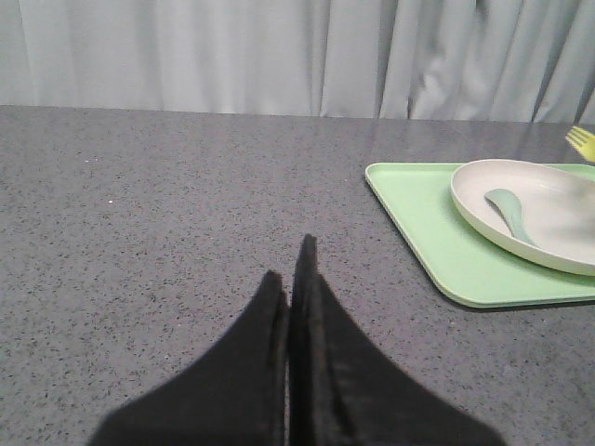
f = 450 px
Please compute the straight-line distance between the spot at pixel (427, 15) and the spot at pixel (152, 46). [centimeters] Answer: About 43.7 cm
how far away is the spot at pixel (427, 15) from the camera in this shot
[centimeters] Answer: About 74.7 cm
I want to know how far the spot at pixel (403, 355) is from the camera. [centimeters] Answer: About 34.8 cm
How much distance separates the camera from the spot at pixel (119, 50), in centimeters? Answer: About 68.0 cm
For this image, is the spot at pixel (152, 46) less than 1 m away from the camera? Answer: Yep
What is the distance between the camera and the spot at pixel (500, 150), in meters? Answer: About 0.737 m
